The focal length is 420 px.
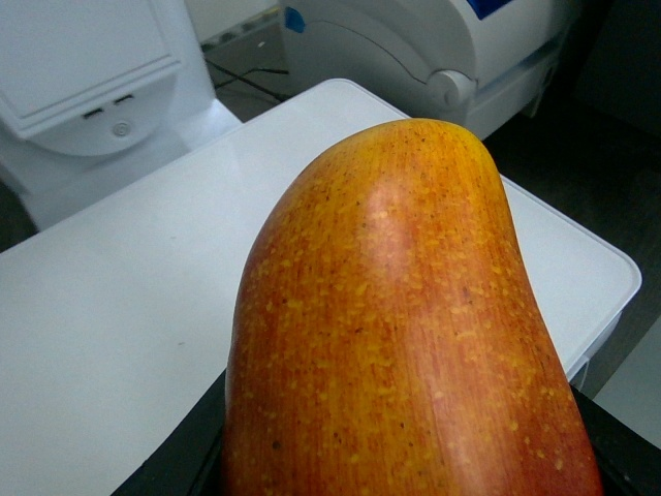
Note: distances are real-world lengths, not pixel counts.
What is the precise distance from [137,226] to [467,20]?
0.26m

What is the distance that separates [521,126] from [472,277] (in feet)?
1.43

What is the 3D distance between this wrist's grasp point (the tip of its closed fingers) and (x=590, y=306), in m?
0.18

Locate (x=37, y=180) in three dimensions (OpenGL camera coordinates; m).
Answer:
(-0.239, 0.061, -0.325)

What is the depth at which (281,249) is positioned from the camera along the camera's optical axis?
0.07 metres

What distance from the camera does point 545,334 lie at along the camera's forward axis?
63mm

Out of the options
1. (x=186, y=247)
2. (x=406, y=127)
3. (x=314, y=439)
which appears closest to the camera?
(x=314, y=439)

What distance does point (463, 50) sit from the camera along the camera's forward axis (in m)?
0.29

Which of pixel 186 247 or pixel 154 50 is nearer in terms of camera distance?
pixel 186 247

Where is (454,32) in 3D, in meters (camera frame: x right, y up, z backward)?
(0.078, 0.155, -0.285)

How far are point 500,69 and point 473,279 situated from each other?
1.028 ft

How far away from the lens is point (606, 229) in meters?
0.35

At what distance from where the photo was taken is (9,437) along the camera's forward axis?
0.19m

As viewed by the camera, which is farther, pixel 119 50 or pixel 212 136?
pixel 212 136

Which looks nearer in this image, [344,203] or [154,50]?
[344,203]

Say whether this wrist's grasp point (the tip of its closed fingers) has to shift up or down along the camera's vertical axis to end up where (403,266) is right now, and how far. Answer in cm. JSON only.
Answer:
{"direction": "up", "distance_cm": 2.1}

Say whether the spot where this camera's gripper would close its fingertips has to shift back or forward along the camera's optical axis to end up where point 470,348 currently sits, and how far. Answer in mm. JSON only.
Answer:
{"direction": "back", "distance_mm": 41}

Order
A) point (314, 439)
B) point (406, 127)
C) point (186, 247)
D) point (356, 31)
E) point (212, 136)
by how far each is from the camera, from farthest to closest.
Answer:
1. point (212, 136)
2. point (356, 31)
3. point (186, 247)
4. point (406, 127)
5. point (314, 439)

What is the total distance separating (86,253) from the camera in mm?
253

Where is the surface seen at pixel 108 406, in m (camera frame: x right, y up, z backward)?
(-0.111, -0.072, -0.197)

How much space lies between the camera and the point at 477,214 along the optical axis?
0.229ft

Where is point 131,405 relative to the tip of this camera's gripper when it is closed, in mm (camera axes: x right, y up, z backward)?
(-109, -48, -97)

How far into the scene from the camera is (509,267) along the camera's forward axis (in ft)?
0.22

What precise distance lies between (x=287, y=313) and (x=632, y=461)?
0.06 metres

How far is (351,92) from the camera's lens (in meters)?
0.34

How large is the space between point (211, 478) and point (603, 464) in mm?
61

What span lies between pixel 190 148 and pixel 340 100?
0.14m
